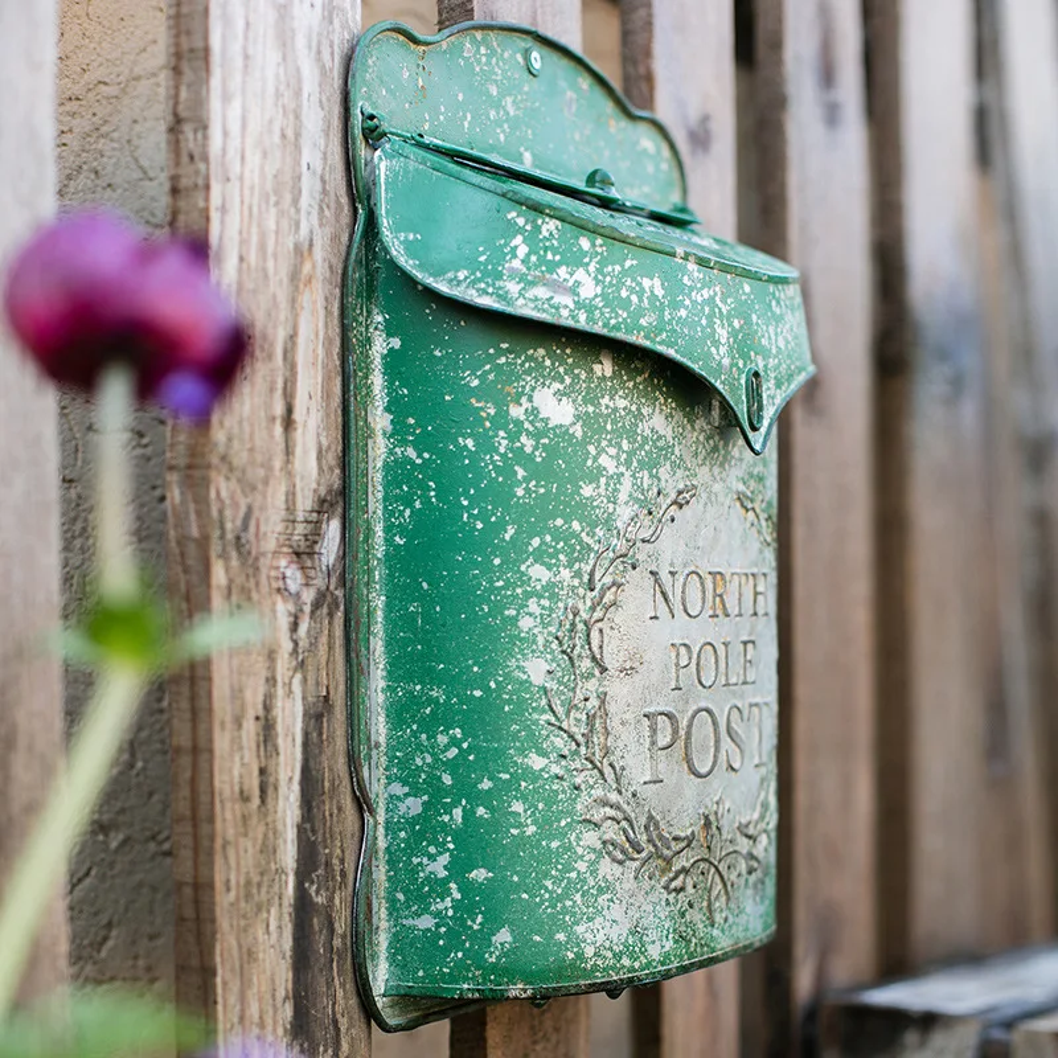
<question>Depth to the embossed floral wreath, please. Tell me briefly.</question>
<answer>Around 80.1 centimetres.</answer>
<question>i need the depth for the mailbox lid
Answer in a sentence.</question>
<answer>It's 78.7 centimetres away.</answer>
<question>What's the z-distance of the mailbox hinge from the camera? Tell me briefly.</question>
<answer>Maybe 81.8 centimetres.</answer>
